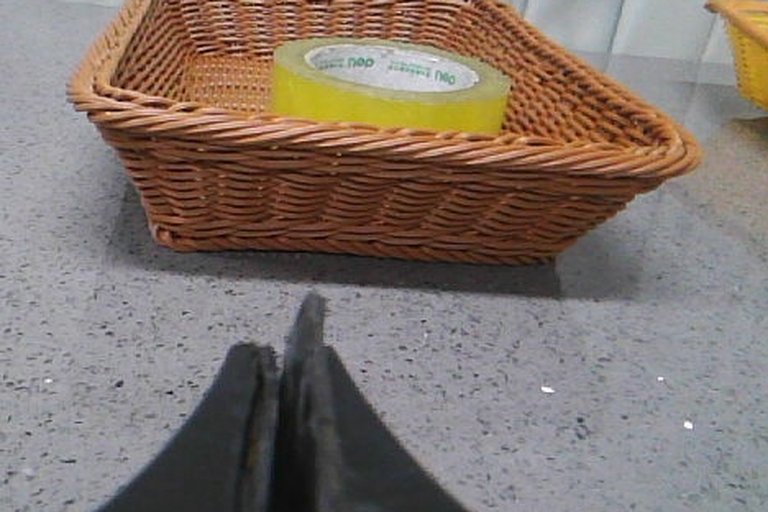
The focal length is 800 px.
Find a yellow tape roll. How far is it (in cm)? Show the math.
Pixel: (330, 79)
Edges: (273, 73), (508, 94)
Span in pixels = √((508 - 273)² + (94 - 73)²) = 236 px
True span ≈ 10.5 cm
Depth = focal length · true span / span in pixels = 800 · 10.5 / 236 = 35.6 cm
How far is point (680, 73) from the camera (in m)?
0.745
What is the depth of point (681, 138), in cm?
31.5
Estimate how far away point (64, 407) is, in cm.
23.5
